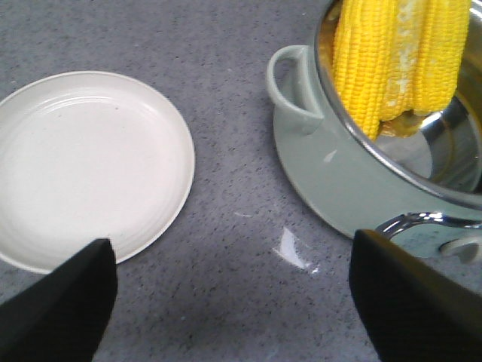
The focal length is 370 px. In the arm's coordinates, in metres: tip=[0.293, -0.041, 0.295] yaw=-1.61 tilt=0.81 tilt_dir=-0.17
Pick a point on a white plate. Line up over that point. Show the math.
White plate: pixel (98, 148)
Where the gripper would land: (189, 306)
Offset right in the image ≈ -0.097 m
Offset up in the image ≈ 0.142 m
Image right, in the arm's axes = (cos(yaw), sin(yaw)) = (cos(-1.61), sin(-1.61)) = (-0.039, -0.999)
Image up, in the arm's axes = (-sin(yaw), cos(yaw)) = (0.999, -0.039)
Move = offset right · image right + offset up · image up = -0.097 · (-0.039, -0.999) + 0.142 · (0.999, -0.039) = (0.146, 0.091) m
Target = tip + move = (0.293, -0.041) + (0.146, 0.091) = (0.439, 0.050) m
Length of the move = √(0.146² + 0.091²) = 0.172 m
Lined up before moving (within 0.02 m)? 0.172 ≥ 0.02, so no
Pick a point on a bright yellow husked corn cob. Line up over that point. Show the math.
Bright yellow husked corn cob: pixel (397, 52)
Where the gripper would land: (189, 306)
Offset right in the image ≈ 0.162 m
Offset up in the image ≈ 0.203 m
Image right, in the arm's axes = (cos(yaw), sin(yaw)) = (cos(-1.61), sin(-1.61)) = (-0.039, -0.999)
Image up, in the arm's axes = (-sin(yaw), cos(yaw)) = (0.999, -0.039)
Move = offset right · image right + offset up · image up = 0.162 · (-0.039, -0.999) + 0.203 · (0.999, -0.039) = (0.196, -0.170) m
Target = tip + move = (0.293, -0.041) + (0.196, -0.170) = (0.489, -0.211) m
Length of the move = √(0.196² + (-0.170)²) = 0.259 m
Lined up before moving (within 0.02 m)? 0.259 ≥ 0.02, so no
